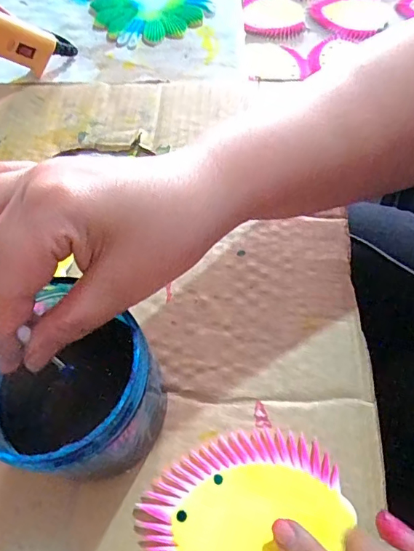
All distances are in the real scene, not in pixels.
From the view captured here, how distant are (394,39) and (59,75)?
0.47 metres

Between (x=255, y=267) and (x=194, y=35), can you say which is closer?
(x=255, y=267)

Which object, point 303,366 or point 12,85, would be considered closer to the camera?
point 303,366

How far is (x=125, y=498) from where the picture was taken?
0.824ft

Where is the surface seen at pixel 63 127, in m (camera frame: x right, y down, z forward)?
(-0.121, -0.125, 0.385)

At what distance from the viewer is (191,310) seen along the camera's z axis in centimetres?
29.9

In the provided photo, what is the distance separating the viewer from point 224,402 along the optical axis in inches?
10.69

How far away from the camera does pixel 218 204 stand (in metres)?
0.20

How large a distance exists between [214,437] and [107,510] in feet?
0.22

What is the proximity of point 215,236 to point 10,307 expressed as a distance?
0.09 meters

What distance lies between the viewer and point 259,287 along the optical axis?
0.30 m

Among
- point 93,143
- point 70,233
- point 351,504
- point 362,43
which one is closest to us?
point 70,233

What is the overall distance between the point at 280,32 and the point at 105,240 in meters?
0.57

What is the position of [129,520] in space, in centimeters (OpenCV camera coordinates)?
(-4.0, 12.8, 24.7)

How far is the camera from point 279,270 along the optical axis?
12.11 inches

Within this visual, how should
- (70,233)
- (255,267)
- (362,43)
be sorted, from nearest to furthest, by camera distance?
(70,233)
(255,267)
(362,43)

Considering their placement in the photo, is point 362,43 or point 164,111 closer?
point 164,111

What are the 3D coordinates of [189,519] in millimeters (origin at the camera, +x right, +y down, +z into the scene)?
(-9, 124, 238)

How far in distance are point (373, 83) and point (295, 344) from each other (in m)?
0.15

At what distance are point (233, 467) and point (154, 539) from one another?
0.172 feet

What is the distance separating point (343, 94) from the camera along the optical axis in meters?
0.23

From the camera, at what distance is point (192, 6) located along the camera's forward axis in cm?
44.9

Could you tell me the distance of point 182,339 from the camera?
0.29m
